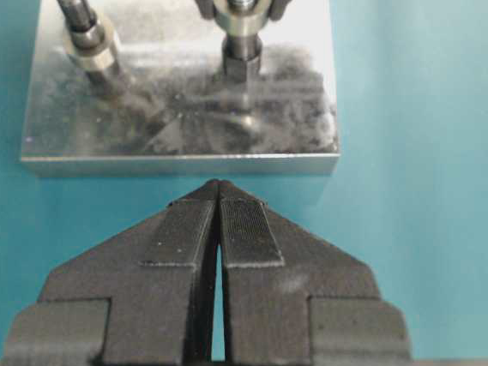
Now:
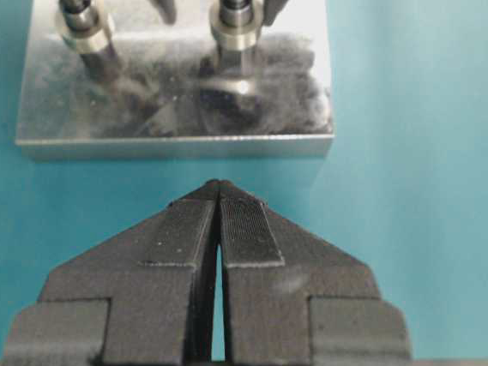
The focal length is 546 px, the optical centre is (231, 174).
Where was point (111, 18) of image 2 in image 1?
[116, 35]
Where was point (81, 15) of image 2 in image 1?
[87, 34]
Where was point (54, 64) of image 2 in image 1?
[60, 81]
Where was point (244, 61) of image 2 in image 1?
[249, 78]
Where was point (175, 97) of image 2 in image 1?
[180, 114]
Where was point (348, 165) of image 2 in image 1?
[353, 182]
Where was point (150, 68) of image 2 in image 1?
[155, 85]
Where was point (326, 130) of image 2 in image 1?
[331, 149]
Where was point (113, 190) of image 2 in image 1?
[118, 207]
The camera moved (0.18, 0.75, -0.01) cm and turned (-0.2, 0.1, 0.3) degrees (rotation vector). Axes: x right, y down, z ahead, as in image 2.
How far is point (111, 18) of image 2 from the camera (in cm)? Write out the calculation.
Same point in image 1: (116, 35)
Lens distortion: small
Corrected for the turn = (116, 35) rotated by (0.2, -0.1, -0.3) degrees = (114, 34)
Shift in y = 34 − 18 = 16 px
Pixels from centre = 34 − 174 = -140 px
Depth = (focal length × move down − pixels from centre × move ahead) ÷ shift = (546 × 0.75 − (-140) × (-0.01)) ÷ 16 = (409.5 − 1.4) ÷ 16 = 408.1 ÷ 16 = 25.5 cm
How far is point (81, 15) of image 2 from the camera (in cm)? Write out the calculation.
Same point in image 1: (87, 34)
Lens distortion: small
Corrected for the turn = (87, 34) rotated by (0.2, -0.1, -0.3) degrees = (85, 33)
Shift in y = 33 − 15 = 18 px
Pixels from centre = 33 − 174 = -141 px
Depth = (focal length × move down − pixels from centre × move ahead) ÷ shift = (546 × 0.75 − (-141) × (-0.01)) ÷ 18 = (409.5 − 1.41) ÷ 18 = 408.09 ÷ 18 = 22.7 cm
